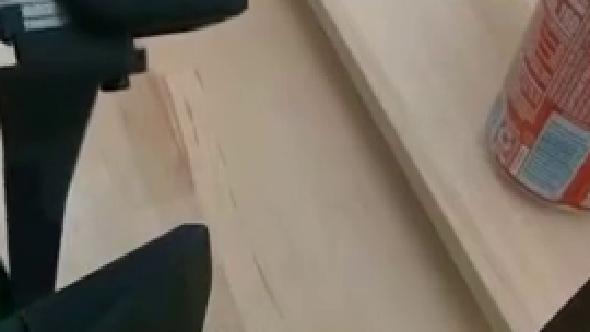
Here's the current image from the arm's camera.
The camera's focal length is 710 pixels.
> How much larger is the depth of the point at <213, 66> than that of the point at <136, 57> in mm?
215 millimeters
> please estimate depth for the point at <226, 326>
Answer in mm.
283 millimeters
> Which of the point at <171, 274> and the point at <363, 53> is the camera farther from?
The point at <363, 53>
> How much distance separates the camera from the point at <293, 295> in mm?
293 millimeters
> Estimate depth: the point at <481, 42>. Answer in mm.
330 millimeters
